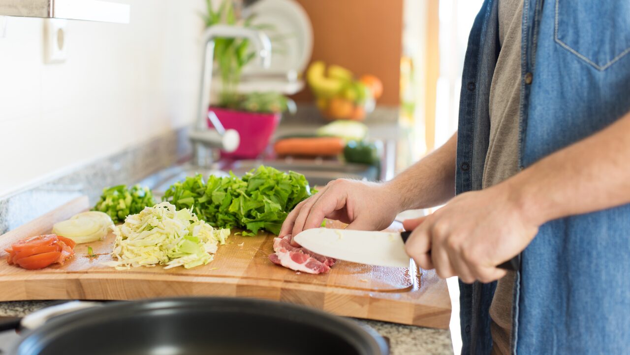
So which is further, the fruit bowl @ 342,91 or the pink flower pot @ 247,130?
fruit bowl
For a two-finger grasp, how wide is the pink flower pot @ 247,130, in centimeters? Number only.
14.5
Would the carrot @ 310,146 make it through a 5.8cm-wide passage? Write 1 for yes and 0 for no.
1
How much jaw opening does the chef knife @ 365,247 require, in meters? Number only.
0.038
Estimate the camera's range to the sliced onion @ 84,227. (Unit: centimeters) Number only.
134.3
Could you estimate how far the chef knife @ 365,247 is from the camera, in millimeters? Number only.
1236
